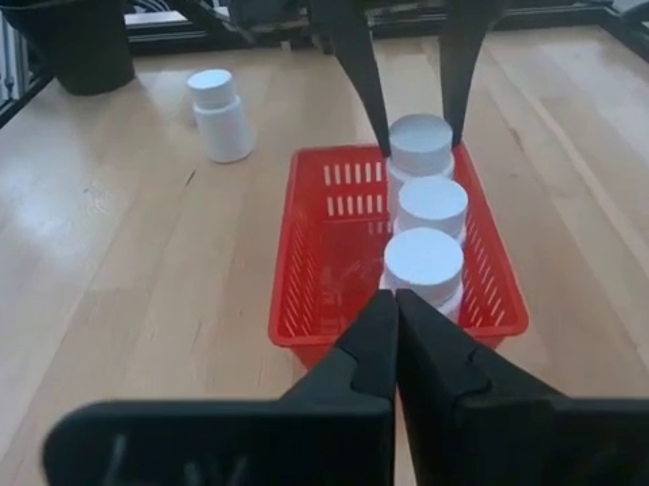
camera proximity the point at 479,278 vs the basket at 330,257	The point at 479,278.
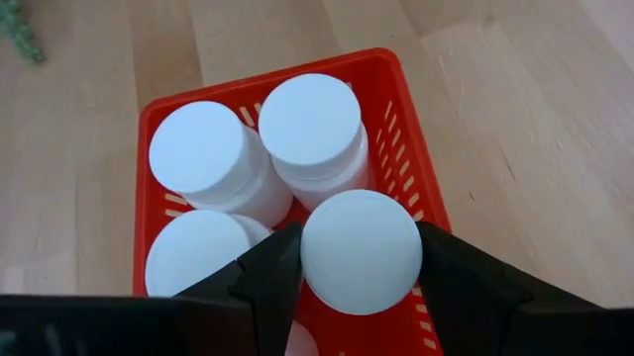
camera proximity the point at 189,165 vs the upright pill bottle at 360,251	The upright pill bottle at 360,251.
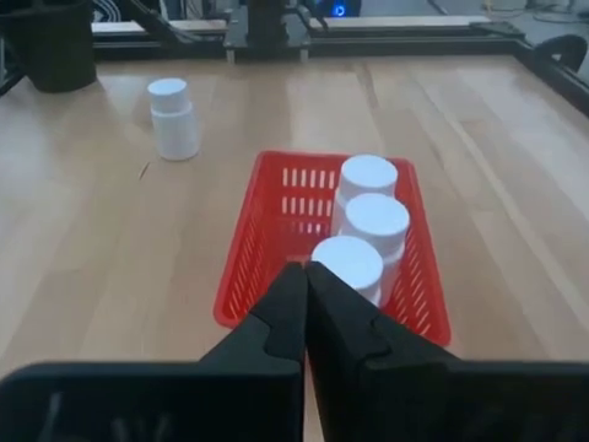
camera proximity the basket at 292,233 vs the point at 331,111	The basket at 292,233.
